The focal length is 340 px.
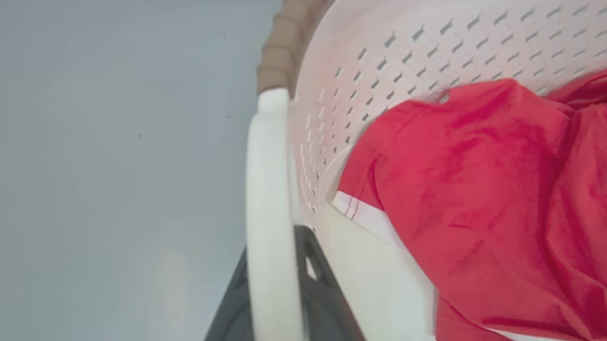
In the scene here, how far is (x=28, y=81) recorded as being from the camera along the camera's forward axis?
232 millimetres

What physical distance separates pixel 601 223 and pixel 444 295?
89 millimetres

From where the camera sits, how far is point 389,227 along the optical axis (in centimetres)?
22.2

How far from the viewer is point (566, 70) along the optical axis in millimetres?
194

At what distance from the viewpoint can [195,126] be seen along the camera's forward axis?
231 mm

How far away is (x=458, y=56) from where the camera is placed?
173 millimetres

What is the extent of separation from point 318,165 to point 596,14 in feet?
0.482

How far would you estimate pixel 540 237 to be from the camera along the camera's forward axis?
192 millimetres

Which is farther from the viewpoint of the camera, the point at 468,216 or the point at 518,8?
the point at 468,216

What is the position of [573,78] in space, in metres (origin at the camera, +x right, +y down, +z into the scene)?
(0.156, -0.053, 0.200)

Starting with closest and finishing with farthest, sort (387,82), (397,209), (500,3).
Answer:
(500,3) → (387,82) → (397,209)

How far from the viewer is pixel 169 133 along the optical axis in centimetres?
23.0

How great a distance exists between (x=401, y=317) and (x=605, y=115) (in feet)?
0.530

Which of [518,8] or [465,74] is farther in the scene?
[465,74]

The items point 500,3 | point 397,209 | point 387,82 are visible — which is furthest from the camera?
point 397,209

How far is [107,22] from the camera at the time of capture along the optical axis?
0.241m

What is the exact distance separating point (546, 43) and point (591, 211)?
9.0 centimetres

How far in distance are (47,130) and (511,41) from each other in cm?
28.7

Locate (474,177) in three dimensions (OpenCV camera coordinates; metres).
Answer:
(0.102, 0.004, 0.205)

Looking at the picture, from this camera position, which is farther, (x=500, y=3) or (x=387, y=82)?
(x=387, y=82)

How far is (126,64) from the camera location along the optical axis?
0.237 m

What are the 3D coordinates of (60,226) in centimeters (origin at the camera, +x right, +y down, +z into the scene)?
(-16.4, 3.8, 21.7)

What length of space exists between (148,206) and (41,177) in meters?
0.079
